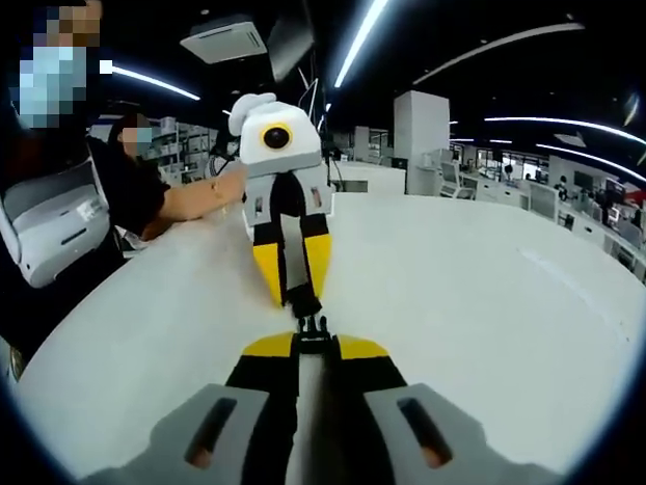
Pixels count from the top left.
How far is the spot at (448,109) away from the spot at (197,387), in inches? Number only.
229.5
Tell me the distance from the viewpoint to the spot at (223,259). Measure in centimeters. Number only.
23.5
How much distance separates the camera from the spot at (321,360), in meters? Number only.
0.119
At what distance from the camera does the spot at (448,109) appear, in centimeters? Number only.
386.4
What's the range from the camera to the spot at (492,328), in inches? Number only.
4.9
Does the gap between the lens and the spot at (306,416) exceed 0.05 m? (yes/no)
yes
